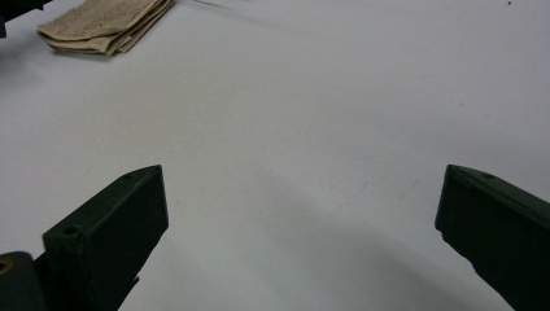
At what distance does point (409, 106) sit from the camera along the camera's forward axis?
175mm

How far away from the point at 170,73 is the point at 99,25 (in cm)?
14.7

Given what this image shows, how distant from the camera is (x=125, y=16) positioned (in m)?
0.319

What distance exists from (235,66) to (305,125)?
0.097m

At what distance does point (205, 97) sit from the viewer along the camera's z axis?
0.225 metres

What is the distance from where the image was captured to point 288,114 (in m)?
0.193

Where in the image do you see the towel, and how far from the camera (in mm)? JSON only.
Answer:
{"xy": [104, 21], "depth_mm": 327}

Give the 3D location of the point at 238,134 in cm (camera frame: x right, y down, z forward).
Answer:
(-2.5, -1.4, 19.2)

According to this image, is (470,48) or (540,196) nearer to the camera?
(540,196)

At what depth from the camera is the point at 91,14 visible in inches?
13.76

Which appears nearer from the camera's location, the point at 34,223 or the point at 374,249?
the point at 374,249

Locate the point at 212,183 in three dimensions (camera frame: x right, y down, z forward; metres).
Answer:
(-0.038, 0.017, 0.172)

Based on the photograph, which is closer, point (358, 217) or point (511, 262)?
point (511, 262)

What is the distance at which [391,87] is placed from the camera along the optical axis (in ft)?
0.618

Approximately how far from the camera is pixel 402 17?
233mm

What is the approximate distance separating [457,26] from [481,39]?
0.023 meters

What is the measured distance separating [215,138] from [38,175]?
0.142 m

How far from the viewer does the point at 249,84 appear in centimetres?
22.3
